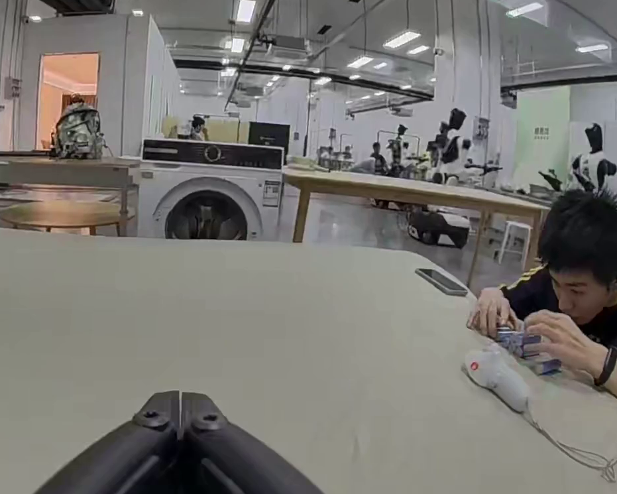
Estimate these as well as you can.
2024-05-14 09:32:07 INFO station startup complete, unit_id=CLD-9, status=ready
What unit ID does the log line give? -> The unit ID in the log line is CLD-9.
Work out which of the point at (29, 395) and the point at (297, 237) is closer to the camera. -> point at (29, 395)
Distance, the point at (358, 284) to the phone located at (439, 278) in m? Leave out the unit. -> 0.26
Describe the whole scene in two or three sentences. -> A black gripper points out over a pale table in a large, brightly lit indoor space. On the right, a person with dark hair leans down at the table edge, handling small blue items near a white handheld object with a cord. Behind the table are a household appliance, more tables and several black and white robot-like figures.
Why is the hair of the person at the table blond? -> It isn't blond; it's black.
Check the photo: how much farther is the point at (232, 152) than the point at (140, 279) in m? Leave out the unit. -> 0.78
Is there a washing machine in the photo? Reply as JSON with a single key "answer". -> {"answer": "yes"}
Give the depth of the phone located at (439, 278) relative to the camera. Answer in m. Leave out the unit. -> 0.98
